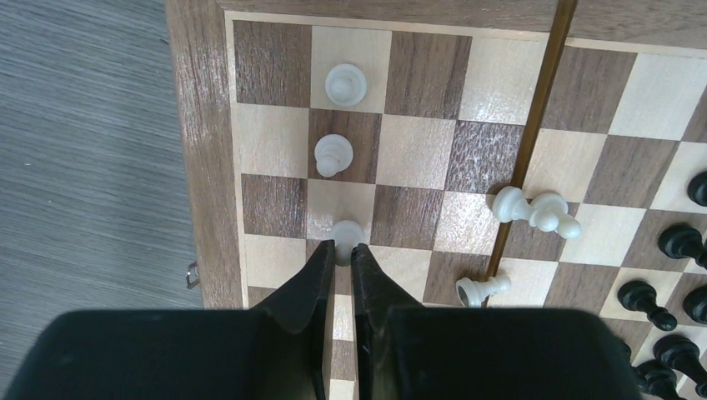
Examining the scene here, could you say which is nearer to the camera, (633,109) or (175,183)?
(633,109)

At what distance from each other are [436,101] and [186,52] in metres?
0.10

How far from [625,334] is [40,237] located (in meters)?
0.33

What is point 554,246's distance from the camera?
0.17 meters

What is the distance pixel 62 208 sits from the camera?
0.660 feet

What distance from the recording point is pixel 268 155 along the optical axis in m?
0.16

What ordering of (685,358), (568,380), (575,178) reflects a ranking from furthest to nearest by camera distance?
1. (685,358)
2. (575,178)
3. (568,380)

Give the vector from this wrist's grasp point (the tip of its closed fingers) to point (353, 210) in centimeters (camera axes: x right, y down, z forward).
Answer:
(0.5, -1.5, 1.5)

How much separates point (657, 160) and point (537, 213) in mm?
54

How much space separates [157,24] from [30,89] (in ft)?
0.25

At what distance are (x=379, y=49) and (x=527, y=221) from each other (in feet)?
0.33

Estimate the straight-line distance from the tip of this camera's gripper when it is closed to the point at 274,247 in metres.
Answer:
0.04

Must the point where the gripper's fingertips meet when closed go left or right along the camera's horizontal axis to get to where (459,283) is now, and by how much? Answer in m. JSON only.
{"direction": "right", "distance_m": 0.055}

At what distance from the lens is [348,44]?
136 mm

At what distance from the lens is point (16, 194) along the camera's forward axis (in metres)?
0.20

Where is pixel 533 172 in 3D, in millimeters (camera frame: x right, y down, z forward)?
(79, -13, 153)

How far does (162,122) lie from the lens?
17.8 cm

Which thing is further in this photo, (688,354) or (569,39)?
(688,354)

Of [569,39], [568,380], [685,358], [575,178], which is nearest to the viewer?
[568,380]

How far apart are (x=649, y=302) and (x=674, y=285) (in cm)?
2.1

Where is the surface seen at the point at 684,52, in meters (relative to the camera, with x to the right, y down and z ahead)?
(0.124, -0.056, 0.132)

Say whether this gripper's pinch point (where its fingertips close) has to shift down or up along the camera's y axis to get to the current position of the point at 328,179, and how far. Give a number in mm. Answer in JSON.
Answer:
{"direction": "up", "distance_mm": 29}

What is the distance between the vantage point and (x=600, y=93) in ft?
0.46

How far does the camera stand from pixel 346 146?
14.7 centimetres

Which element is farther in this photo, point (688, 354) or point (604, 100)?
point (688, 354)

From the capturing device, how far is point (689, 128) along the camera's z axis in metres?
0.14

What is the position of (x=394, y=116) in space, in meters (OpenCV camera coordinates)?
(0.018, -0.036, 0.146)
